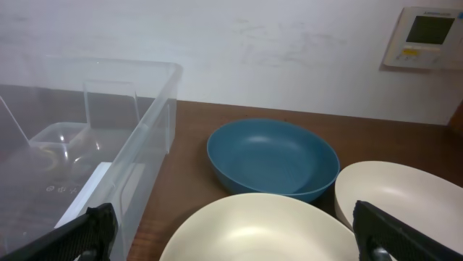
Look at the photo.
> Looking at the wrist camera feed, what's the up/down separation between the white plate at x=255, y=227 and the gripper's pointing line? A rough figure will do.
15 centimetres down in the tool frame.
> What forward advance puts the fingertips level with the white plate at x=255, y=227? A rough figure will do.
Still 14 centimetres.
> How far should the hand move laterally to line up with the blue bowl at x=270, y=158? A rough figure will do.
Something like 7 centimetres right.
> can u tell if the white plate at x=255, y=227 is left or right of gripper
right
> Estimate the camera's range to the blue bowl. A rough figure will do.
I'd estimate 42 centimetres.
